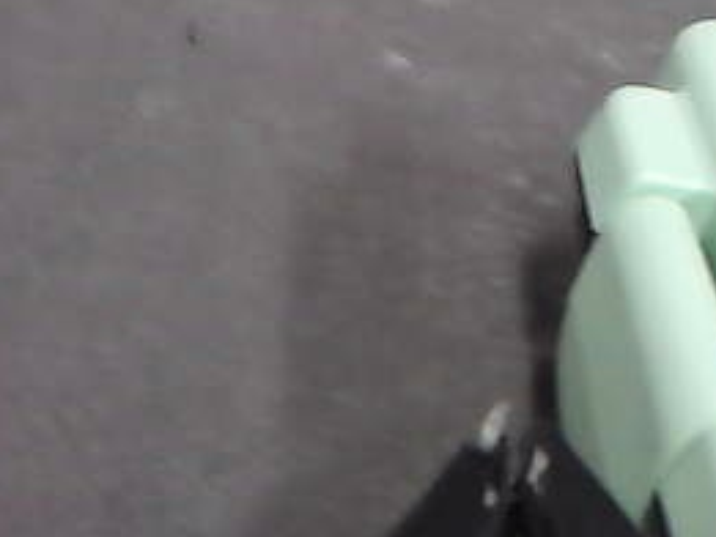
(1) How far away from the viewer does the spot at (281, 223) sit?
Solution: Looks like 37.2 cm.
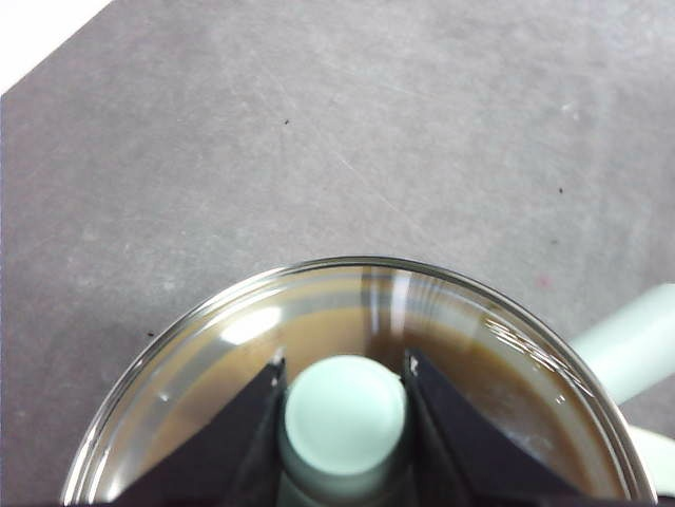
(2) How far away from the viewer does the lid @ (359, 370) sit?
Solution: Looks like 10.7 cm.
